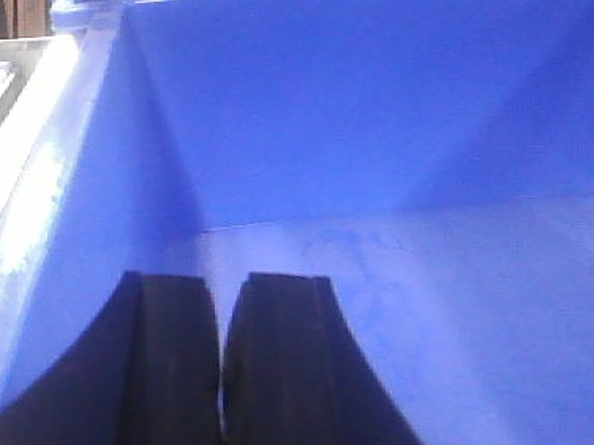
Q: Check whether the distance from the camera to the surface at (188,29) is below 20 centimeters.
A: no
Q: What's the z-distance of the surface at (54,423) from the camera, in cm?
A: It's roughly 8.0 centimeters from the lens.
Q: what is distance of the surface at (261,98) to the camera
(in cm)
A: Roughly 49.7 centimeters.
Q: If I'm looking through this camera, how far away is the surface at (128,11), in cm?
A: Around 45.4 centimeters.
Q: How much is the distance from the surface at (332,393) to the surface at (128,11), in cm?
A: Roughly 40.4 centimeters.
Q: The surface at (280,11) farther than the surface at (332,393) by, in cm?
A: I'd say 38.3 centimeters.
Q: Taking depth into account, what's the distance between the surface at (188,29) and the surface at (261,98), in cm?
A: Somewhere around 6.5 centimeters.
